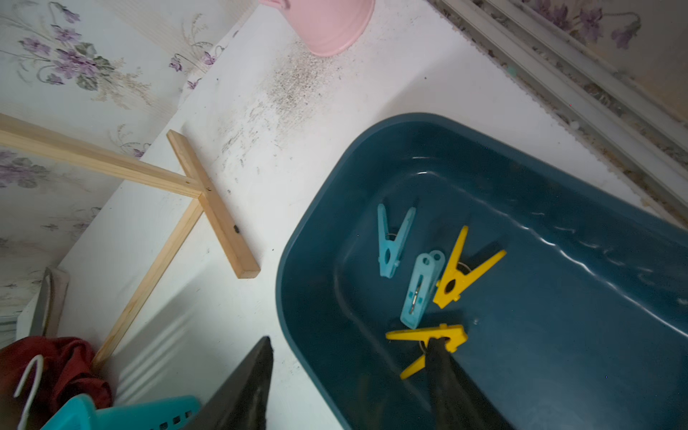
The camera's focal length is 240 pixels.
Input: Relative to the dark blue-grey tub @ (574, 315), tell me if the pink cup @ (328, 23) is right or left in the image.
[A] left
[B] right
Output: [A]
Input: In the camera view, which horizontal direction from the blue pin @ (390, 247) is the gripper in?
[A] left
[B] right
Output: [A]
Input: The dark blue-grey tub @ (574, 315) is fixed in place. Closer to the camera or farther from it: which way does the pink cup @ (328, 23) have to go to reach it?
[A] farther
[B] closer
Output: [B]
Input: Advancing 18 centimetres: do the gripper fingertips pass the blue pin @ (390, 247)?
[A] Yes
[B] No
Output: [A]
